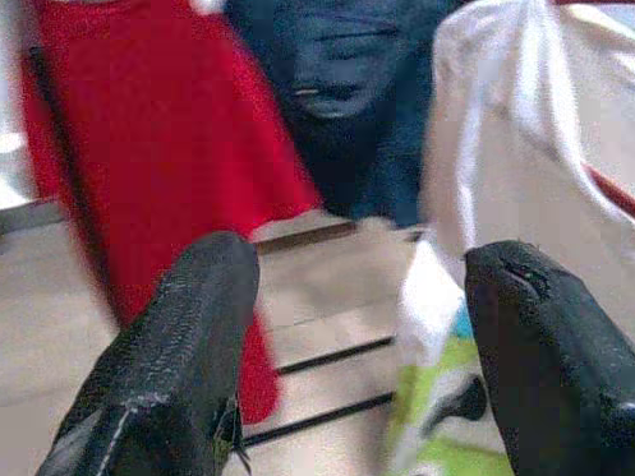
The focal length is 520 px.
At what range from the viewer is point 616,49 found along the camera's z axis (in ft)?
1.165

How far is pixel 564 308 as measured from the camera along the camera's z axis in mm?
70

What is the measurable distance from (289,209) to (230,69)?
160 millimetres

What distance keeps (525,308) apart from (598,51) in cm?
36.5

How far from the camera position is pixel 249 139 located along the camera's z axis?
53.6 centimetres

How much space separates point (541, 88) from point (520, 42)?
0.129ft

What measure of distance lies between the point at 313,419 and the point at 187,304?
952 mm

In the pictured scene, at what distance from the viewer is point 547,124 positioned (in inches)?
15.22

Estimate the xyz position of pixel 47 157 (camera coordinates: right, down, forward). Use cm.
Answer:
(-32.3, -9.6, 61.4)

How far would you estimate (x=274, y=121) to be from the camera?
53.5 centimetres

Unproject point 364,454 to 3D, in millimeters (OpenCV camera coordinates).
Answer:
(81, 378, 911)

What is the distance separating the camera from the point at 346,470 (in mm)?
889

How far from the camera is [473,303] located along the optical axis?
0.332 ft

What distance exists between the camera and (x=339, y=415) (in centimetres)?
97.4

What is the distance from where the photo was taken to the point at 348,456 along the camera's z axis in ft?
2.981

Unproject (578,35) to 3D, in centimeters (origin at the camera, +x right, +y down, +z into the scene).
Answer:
(19.0, -14.8, 37.2)
